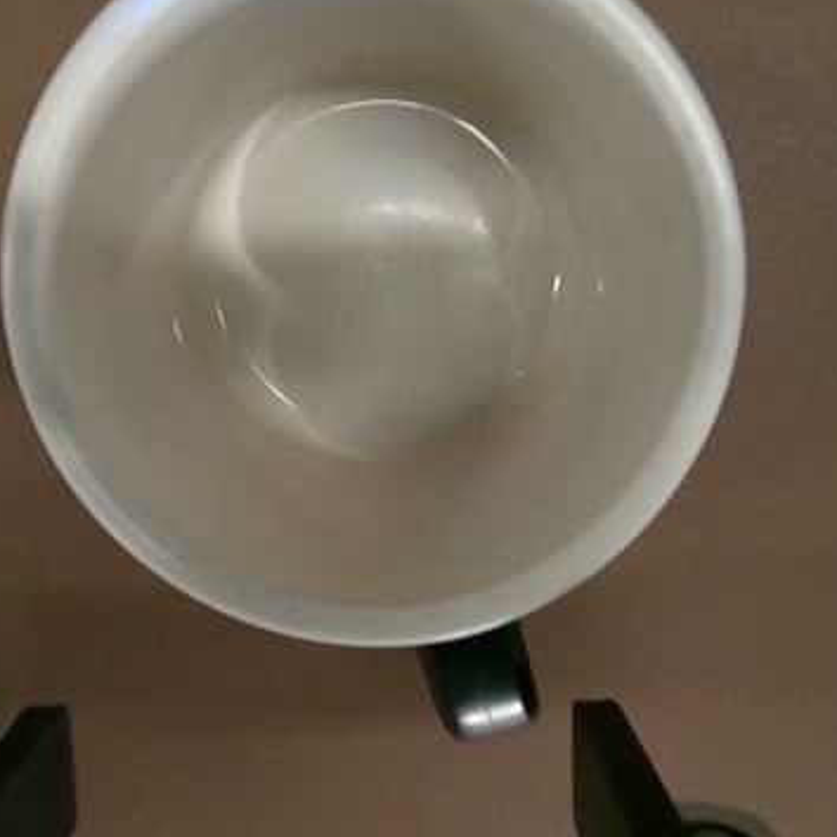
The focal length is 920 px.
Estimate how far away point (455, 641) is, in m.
0.185
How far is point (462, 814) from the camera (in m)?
0.212
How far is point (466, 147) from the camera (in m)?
0.190
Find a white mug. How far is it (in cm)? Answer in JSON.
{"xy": [374, 261], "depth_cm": 19.3}
